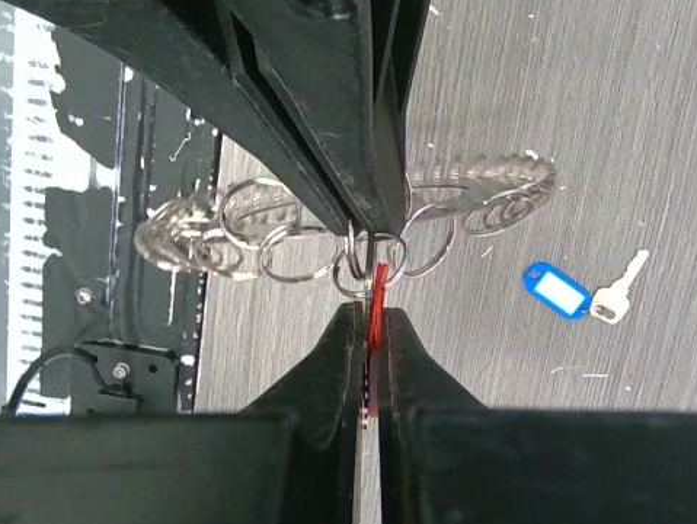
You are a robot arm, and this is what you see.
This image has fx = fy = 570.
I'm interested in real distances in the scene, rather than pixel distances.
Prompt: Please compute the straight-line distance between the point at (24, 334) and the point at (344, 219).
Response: about 349 millimeters

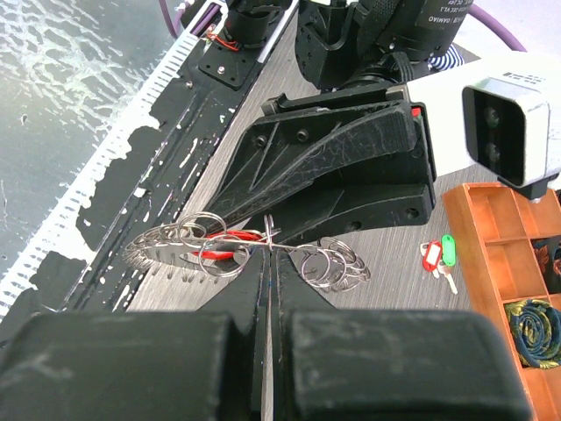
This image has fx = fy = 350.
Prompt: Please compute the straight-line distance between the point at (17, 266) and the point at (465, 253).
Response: about 580 millimeters

